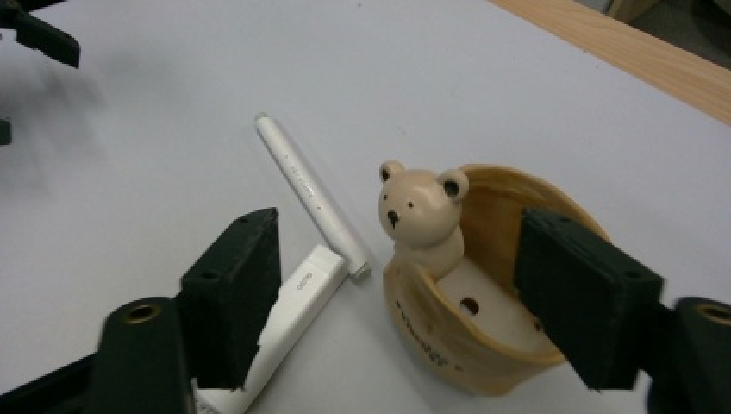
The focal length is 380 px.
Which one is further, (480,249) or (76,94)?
(76,94)

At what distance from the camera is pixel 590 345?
73 mm

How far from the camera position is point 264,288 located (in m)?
0.09

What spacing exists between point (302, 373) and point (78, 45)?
0.29 m

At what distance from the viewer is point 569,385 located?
6.87 inches

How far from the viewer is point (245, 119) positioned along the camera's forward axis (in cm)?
28.4

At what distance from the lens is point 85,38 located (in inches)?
14.11

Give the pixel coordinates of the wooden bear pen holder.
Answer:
[464,285]

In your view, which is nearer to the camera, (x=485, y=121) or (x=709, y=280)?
(x=709, y=280)

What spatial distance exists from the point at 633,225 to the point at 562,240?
18.0cm

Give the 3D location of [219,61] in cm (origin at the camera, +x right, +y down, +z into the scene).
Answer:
(-12.7, -12.8, 32.8)

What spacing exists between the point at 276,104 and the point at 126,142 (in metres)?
0.11

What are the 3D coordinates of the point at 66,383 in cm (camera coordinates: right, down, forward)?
(-4.8, 2.9, 6.0)

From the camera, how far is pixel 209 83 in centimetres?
31.1

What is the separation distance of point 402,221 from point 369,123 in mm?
173

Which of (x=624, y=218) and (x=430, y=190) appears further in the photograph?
(x=624, y=218)

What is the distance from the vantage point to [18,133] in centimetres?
28.9

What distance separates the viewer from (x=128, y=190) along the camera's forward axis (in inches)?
9.91
